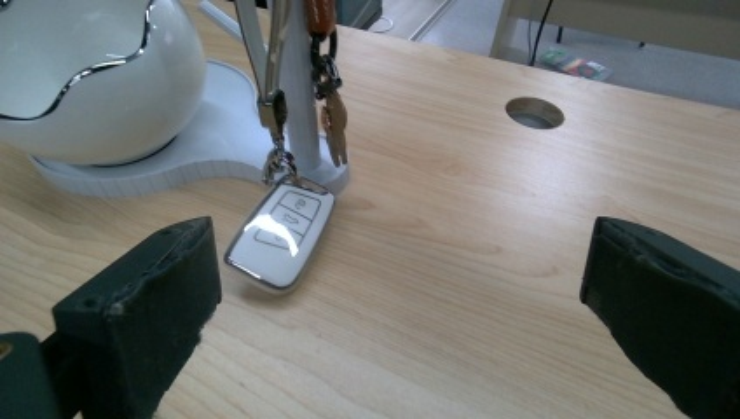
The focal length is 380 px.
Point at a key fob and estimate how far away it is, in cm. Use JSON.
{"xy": [273, 245], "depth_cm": 19.6}
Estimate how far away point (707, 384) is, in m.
0.062
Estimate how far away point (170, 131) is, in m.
0.239
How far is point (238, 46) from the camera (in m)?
0.400
